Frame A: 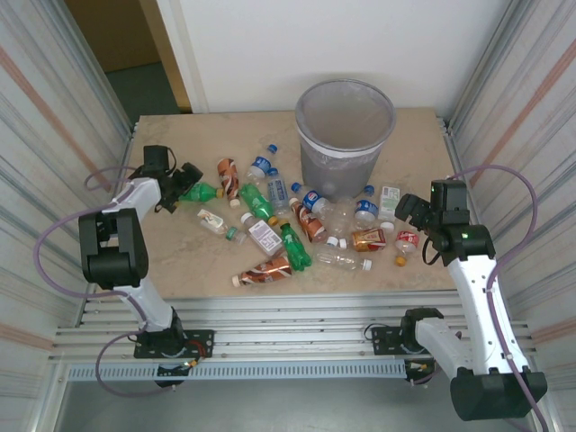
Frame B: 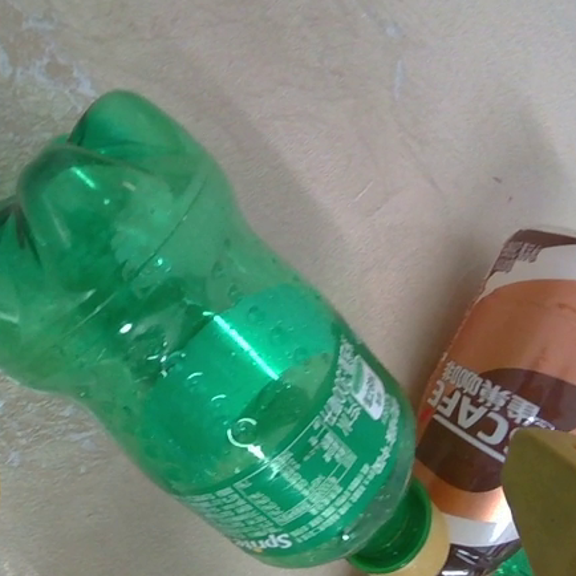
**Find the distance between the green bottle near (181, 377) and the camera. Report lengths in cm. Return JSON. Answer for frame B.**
{"result_cm": 9.7}

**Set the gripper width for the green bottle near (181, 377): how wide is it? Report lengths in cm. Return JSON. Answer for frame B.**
{"result_cm": 5.3}

